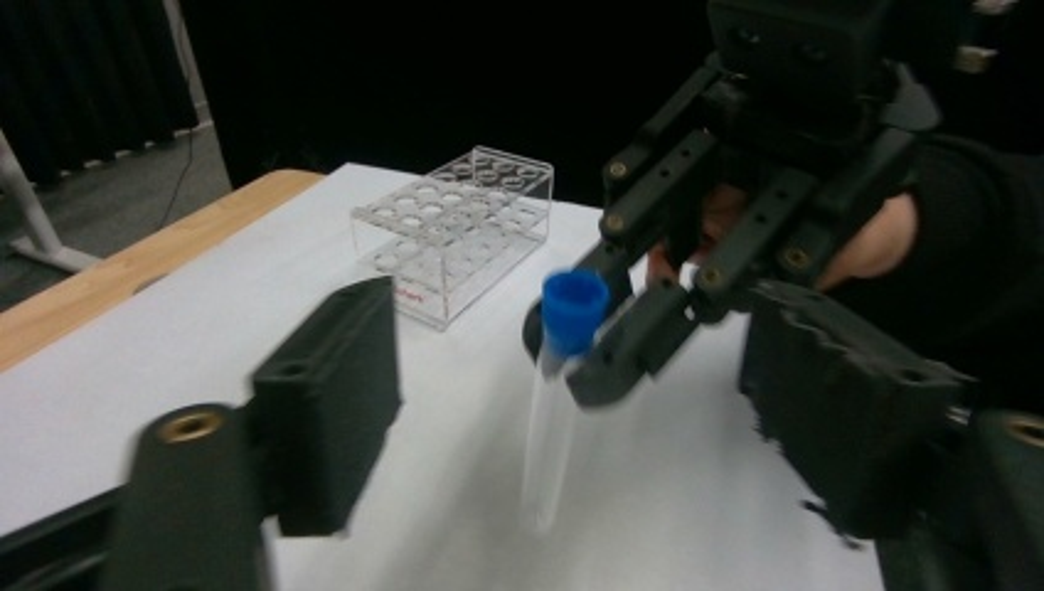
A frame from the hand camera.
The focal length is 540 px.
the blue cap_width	0.015 m
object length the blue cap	0.022 m
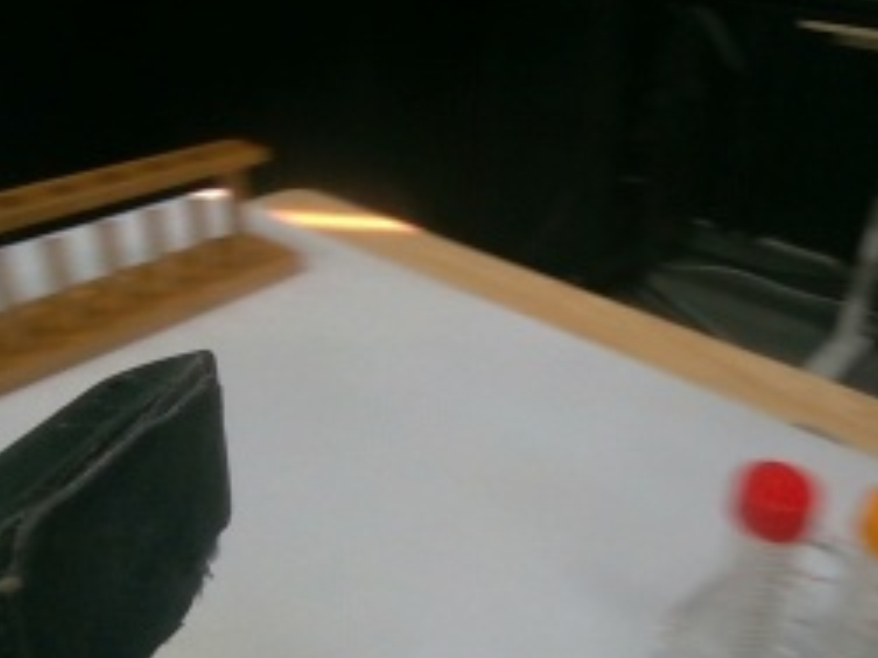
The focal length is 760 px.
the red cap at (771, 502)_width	0.019 m
